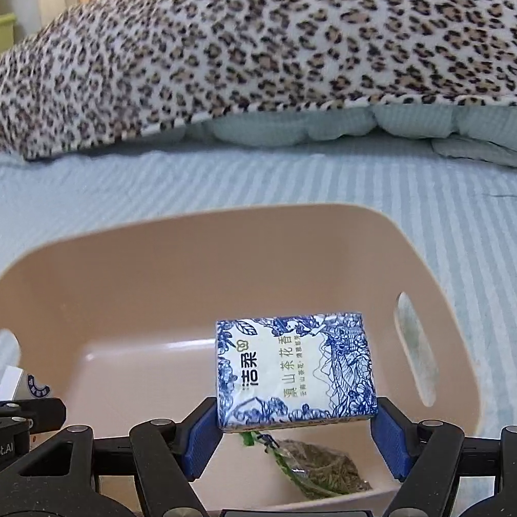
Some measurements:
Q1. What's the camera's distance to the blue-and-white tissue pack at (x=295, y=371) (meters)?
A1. 0.132 m

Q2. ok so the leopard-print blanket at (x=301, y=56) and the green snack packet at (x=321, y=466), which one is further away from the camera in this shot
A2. The leopard-print blanket

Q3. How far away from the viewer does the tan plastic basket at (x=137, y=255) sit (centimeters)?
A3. 26.9 cm

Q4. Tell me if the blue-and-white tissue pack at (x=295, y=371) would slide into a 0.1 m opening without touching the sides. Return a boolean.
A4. True

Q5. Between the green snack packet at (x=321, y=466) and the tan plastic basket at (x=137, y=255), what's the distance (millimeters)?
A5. 199 mm

